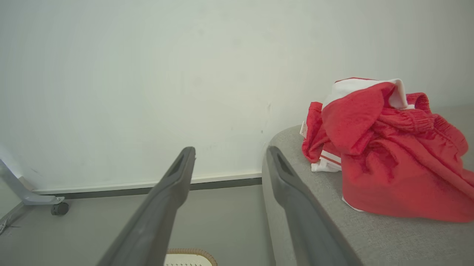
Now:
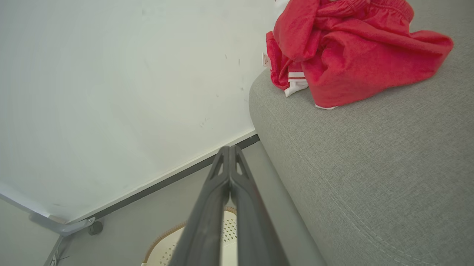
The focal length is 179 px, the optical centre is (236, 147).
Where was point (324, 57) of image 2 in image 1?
[370, 160]
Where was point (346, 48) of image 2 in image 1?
[399, 166]
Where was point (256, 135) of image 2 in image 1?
[259, 178]
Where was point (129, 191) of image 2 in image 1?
[111, 185]
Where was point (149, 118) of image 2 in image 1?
[163, 125]
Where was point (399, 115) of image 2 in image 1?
[429, 254]
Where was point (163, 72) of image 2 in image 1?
[196, 90]
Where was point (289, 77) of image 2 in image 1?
[322, 155]
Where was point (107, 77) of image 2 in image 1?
[140, 74]
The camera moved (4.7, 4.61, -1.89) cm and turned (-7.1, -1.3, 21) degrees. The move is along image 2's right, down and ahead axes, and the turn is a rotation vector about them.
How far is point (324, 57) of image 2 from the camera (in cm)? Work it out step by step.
Match in image 1: (370, 160)
Lens distortion: small
Corrected for the turn = (370, 160) rotated by (7.1, 1.3, -21) degrees = (370, 87)
Shift in x = 370 - 324 = 46 px
Pixels from centre = 370 - 236 = 134 px
Depth = (focal length * move right - pixels from centre * move ahead) / shift = (179 * 4.7 - 134 * (-1.89)) / 46 = (841.3 - (-253.26)) / 46 = 1094.56 / 46 = 23.8 cm
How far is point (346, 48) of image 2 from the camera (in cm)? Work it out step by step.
Match in image 1: (399, 166)
Lens distortion: too large to triangulate
Estimated depth ≈ 20.7 cm
